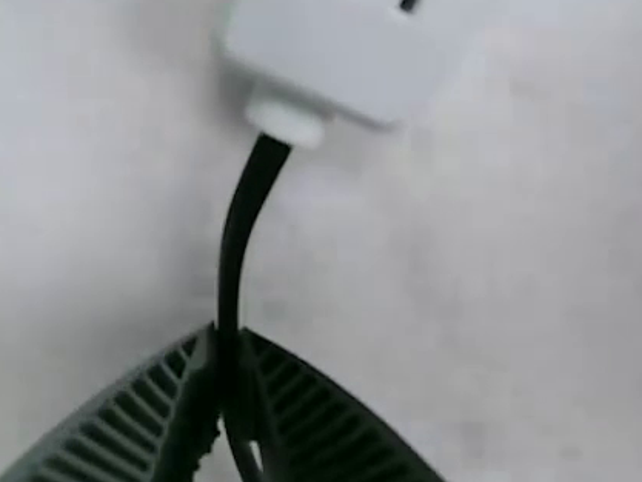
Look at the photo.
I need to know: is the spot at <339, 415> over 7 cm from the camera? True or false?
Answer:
true
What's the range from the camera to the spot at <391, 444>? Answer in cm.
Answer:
about 9.4 cm
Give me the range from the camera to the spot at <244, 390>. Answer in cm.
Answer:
about 11.2 cm
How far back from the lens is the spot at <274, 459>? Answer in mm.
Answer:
about 95 mm
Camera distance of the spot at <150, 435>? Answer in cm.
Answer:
about 9.3 cm
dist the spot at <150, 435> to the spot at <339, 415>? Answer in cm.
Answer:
about 2.6 cm
